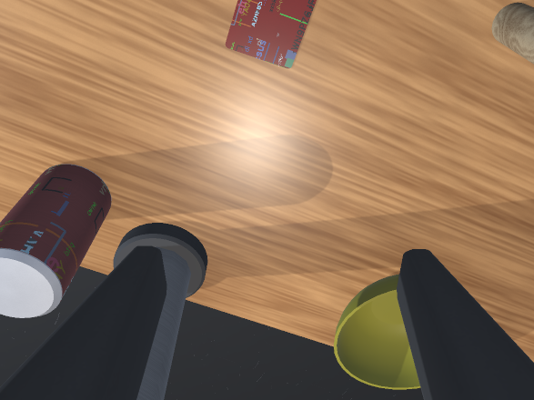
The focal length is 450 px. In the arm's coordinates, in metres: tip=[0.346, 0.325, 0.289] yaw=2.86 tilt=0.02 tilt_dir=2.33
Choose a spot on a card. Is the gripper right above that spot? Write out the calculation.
Card: at (275, 10)
Going straight down, the gripper lands at: (278, 11)
Gap right in the image ≈ -0.002 m
Gap up in the image ≈ 0.000 m
Image right, in the arm's axes = (cos(yaw), sin(yaw)) = (cos(2.86), sin(2.86)) = (-0.961, 0.278)
Image up, in the arm's axes = (-sin(yaw), cos(yaw)) = (-0.278, -0.961)
Move = gap right * image right + gap up * image up = -0.002 * (-0.961, 0.278) + 0.000 * (-0.278, -0.961) = (0.002, -0.001) m
Goal = tip + move = (0.346, 0.325) + (0.002, -0.001) = (0.348, 0.324) m
Distance to move = sqrt(0.002^2 + (-0.001)^2) = 0.002 m
Lined up (within 0.02 m)? 0.002 < 0.02, so yes
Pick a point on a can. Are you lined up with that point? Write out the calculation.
Can: at (44, 241)
Going straight down, the gripper lands at: (278, 11)
Gap right in the image ≈ -0.165 m
Gap up in the image ≈ -0.135 m
Image right, in the arm's axes = (cos(yaw), sin(yaw)) = (cos(2.86), sin(2.86)) = (-0.961, 0.278)
Image up, in the arm's axes = (-sin(yaw), cos(yaw)) = (-0.278, -0.961)
Move = gap right * image right + gap up * image up = -0.165 * (-0.961, 0.278) + (-0.135) * (-0.278, -0.961) = (0.196, 0.084) m
Goal = tip + move = (0.346, 0.325) + (0.196, 0.084) = (0.542, 0.409) m
Distance to move = sqrt(0.196^2 + 0.084^2) = 0.213 m
Lined up (within 0.02 m)? 0.213 >= 0.02, so no
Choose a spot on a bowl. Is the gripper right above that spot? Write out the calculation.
Bowl: at (376, 338)
Going straight down, the gripper lands at: (278, 11)
Gap right in the image ≈ 0.112 m
Gap up in the image ≈ -0.347 m
Image right, in the arm's axes = (cos(yaw), sin(yaw)) = (cos(2.86), sin(2.86)) = (-0.961, 0.278)
Image up, in the arm's axes = (-sin(yaw), cos(yaw)) = (-0.278, -0.961)
Move = gap right * image right + gap up * image up = 0.112 * (-0.961, 0.278) + (-0.347) * (-0.278, -0.961) = (-0.011, 0.365) m
Goal = tip + move = (0.346, 0.325) + (-0.011, 0.365) = (0.335, 0.690) m
Distance to move = sqrt((-0.011)^2 + 0.365^2) = 0.365 m
Lined up (within 0.02 m)? 0.365 >= 0.02, so no
